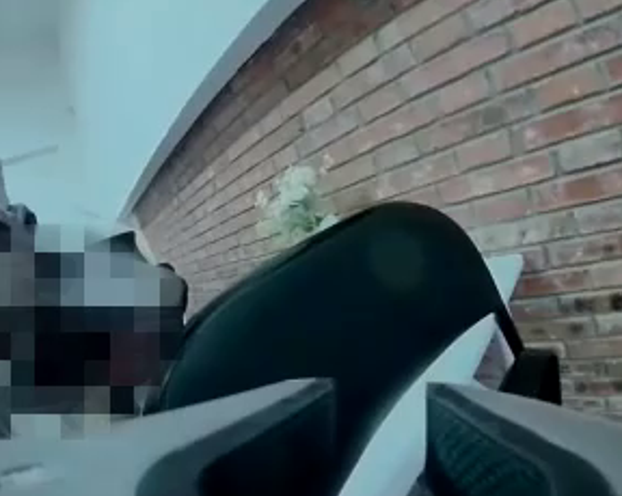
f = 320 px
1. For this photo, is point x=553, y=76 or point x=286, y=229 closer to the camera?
Point x=553, y=76
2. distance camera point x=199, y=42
77.8 centimeters
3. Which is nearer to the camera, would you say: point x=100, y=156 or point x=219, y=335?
Point x=219, y=335
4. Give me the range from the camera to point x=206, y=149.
123.9 centimeters
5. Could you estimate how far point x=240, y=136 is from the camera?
104.6 centimeters
